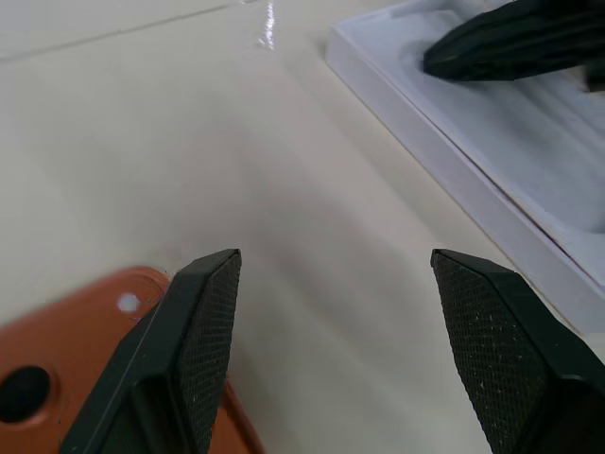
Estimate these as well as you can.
Hey, which is nearer the camera, the spot at pixel column 550, row 335 or the spot at pixel column 390, row 151?
the spot at pixel column 550, row 335

What's the depth to the spot at pixel column 261, row 134?
17.8 cm

Depth reading at the spot at pixel column 329, row 273?
14.5 cm

